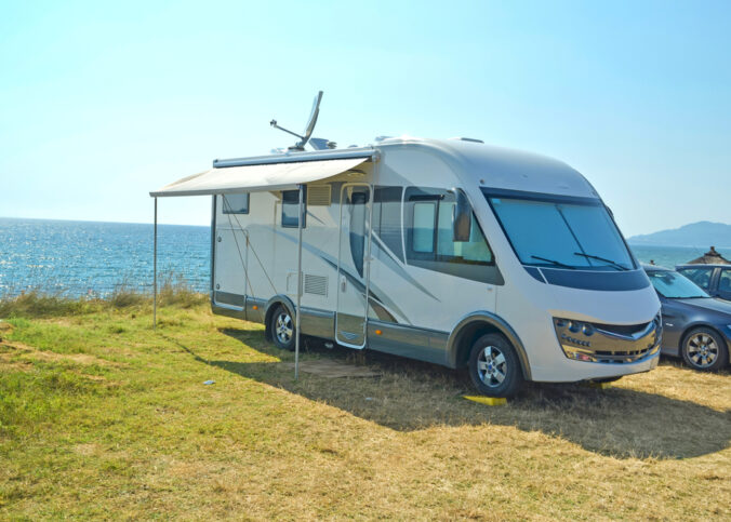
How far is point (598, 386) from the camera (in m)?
8.398
